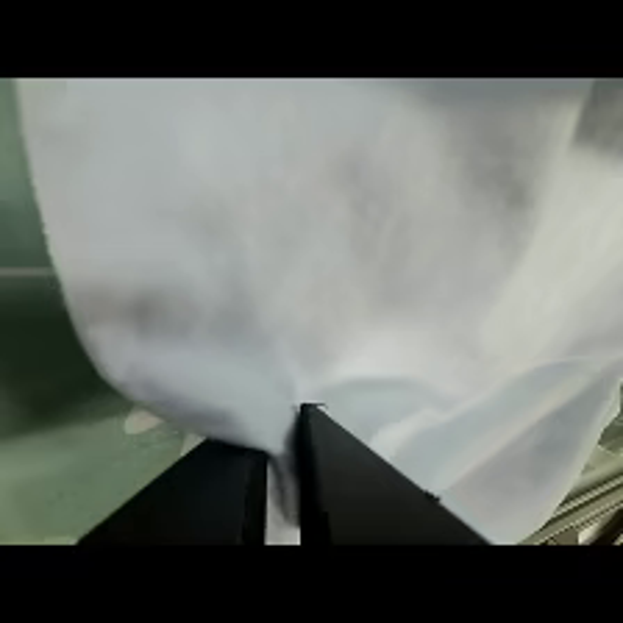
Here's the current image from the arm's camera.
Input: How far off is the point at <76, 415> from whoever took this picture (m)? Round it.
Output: Estimated at 0.14m.
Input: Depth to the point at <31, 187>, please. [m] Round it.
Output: I'd estimate 0.11m.
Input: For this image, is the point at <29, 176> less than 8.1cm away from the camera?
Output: No.
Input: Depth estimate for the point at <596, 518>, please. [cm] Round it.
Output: It's about 47cm away.
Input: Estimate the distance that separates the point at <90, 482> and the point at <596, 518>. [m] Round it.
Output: Around 0.43m.
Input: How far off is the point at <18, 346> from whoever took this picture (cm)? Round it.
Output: Its depth is about 12cm.
